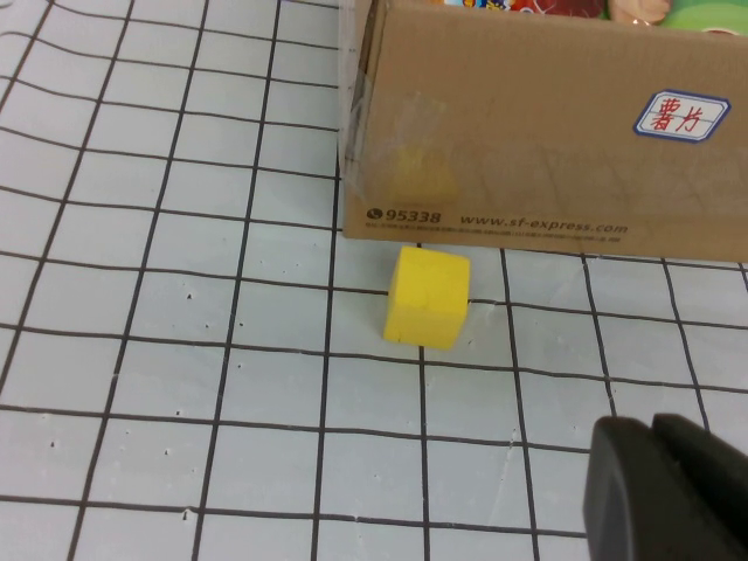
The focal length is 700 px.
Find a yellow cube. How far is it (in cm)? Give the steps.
Pixel: (428, 295)
Edges: (421, 346), (436, 250)
Size in the image = √((436 - 421)² + (346 - 250)²) = 97 px
True size ≈ 5.0 cm
Depth = focal length × true size / size in the image = 700 × 5.0 / 97 = 36.1 cm
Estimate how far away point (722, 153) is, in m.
0.341
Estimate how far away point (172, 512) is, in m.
0.304
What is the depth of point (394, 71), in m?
0.290
